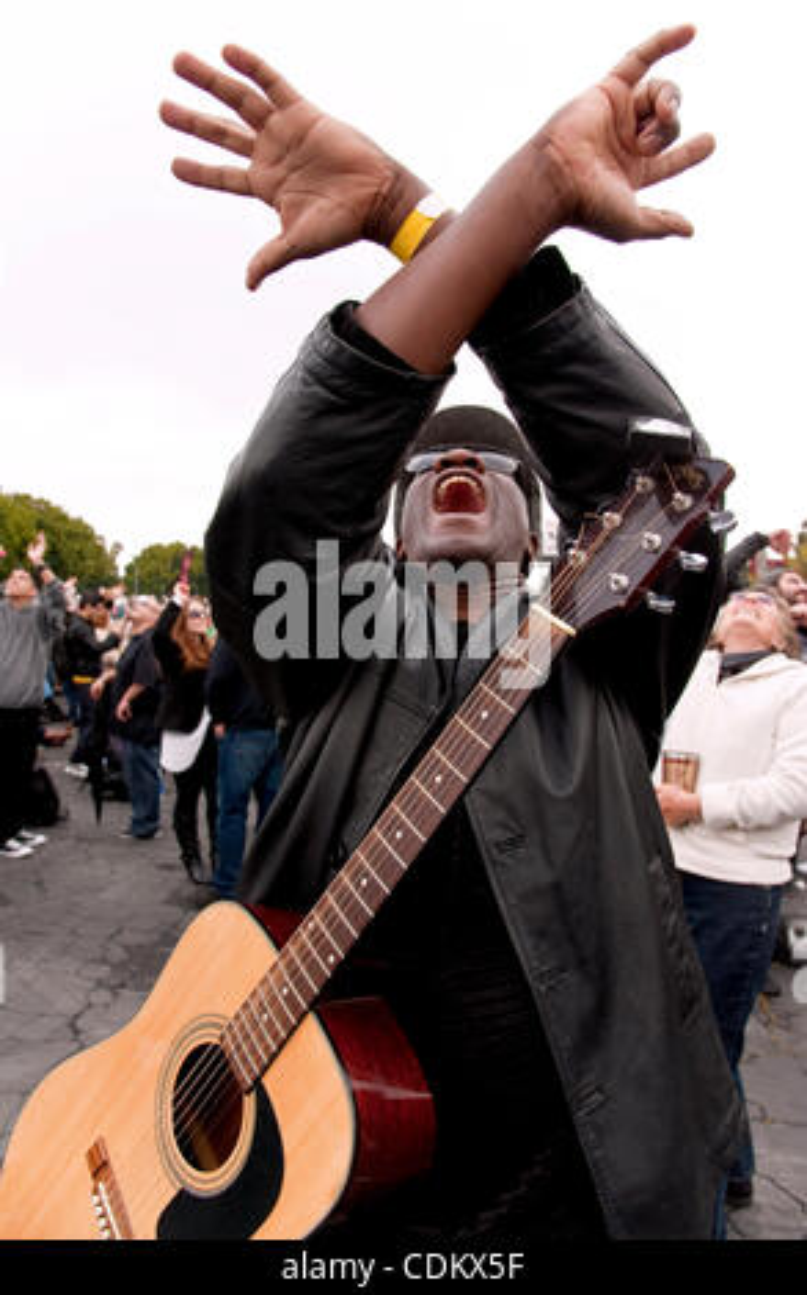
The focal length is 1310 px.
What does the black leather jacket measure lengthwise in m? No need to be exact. 1.0 meters, roughly.
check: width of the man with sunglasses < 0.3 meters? no
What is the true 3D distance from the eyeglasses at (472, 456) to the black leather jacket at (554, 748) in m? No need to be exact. About 0.4 meters.
